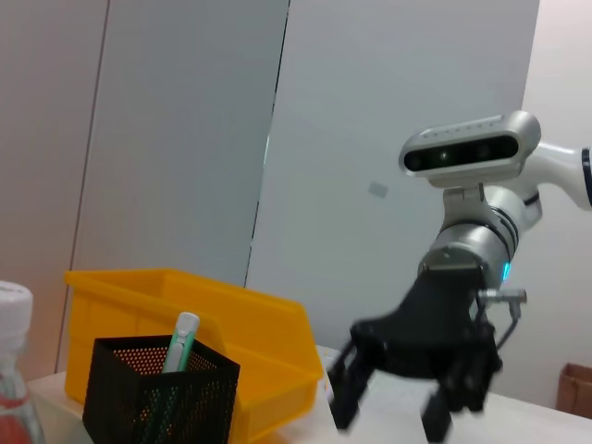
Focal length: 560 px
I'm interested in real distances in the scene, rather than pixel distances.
Question: The point at x=211, y=277 from the point at x=203, y=339, distance? Round it.
Answer: Roughly 0.43 meters.

Question: The pale grey panelled wall at pixel x=184, y=139 from the point at x=80, y=119, distance? Round it.
Answer: Roughly 0.18 meters.

Question: The point at x=289, y=388 from the point at x=567, y=83, distance? Round it.
Answer: Roughly 2.27 meters.

Question: The point at x=119, y=388 from the point at x=60, y=20, distance? Round it.
Answer: Roughly 0.37 meters.

Question: Tell which is farther away: the point at x=203, y=339 or the pale grey panelled wall at pixel x=184, y=139.
Answer: That's the pale grey panelled wall at pixel x=184, y=139.

Question: From where this photo was taken, how far away is the point at x=80, y=119? Round it.
Answer: Looks like 0.57 meters.

Question: Is it the point at x=211, y=277 or the point at x=289, y=388 that's closer to the camera?
Answer: The point at x=289, y=388 is nearer.

Question: What's the distance from my viewpoint to the point at x=567, y=83? Round it.
Answer: It's about 2.32 meters away.

